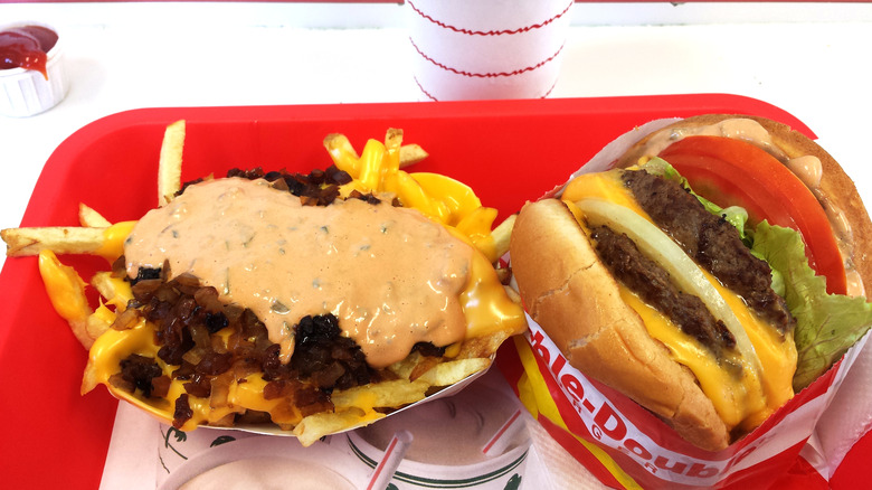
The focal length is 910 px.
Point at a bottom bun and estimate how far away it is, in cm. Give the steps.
Location: (604, 322)
Edges: (517, 219), (713, 450)
Apparent span = sqrt((713 - 517)^2 + (450 - 219)^2) = 303 px
Actual span: about 9.8 cm
Depth = focal length * actual span / apparent span = 910 * 9.8 / 303 = 29.4 cm
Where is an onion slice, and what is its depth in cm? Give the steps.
Location: (671, 264)
Edges: (584, 199), (758, 358)
Apparent span = sqrt((758 - 584)^2 + (358 - 199)^2) = 236 px
Actual span: about 7.8 cm
Depth = focal length * actual span / apparent span = 910 * 7.8 / 236 = 30.1 cm
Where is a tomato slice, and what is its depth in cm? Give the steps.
Location: (760, 195)
Edges: (684, 139), (843, 264)
Apparent span = sqrt((843 - 684)^2 + (264 - 139)^2) = 202 px
Actual span: about 7.2 cm
Depth = focal length * actual span / apparent span = 910 * 7.2 / 202 = 32.4 cm
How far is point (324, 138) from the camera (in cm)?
41.0
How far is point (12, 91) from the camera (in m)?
0.465
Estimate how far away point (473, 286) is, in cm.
34.8
